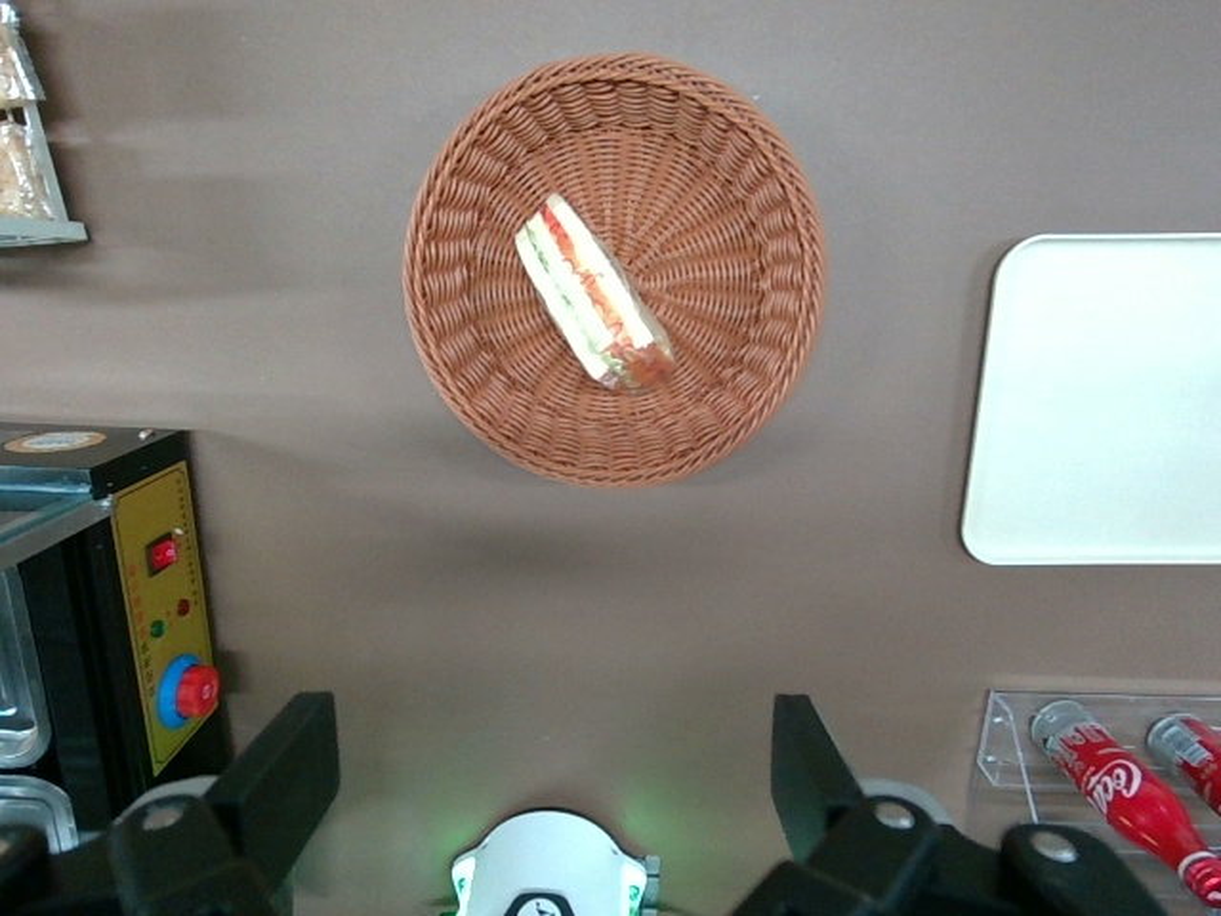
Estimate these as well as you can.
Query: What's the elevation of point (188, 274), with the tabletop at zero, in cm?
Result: approx. 0.0 centimetres
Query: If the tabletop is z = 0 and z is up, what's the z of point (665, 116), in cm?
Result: approx. 3.0 centimetres
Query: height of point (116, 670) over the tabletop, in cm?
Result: approx. 12.2 centimetres
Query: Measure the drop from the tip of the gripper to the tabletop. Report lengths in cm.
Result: approx. 44.1 centimetres
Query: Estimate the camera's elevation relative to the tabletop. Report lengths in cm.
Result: approx. 58.3 centimetres
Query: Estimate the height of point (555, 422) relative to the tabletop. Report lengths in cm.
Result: approx. 2.1 centimetres
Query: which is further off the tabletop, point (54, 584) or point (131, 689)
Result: point (54, 584)
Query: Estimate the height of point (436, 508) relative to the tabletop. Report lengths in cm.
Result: approx. 0.0 centimetres
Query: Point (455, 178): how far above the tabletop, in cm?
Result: approx. 4.5 centimetres
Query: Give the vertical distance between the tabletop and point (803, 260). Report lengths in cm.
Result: approx. 5.8 centimetres
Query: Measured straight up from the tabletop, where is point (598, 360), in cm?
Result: approx. 12.7 centimetres
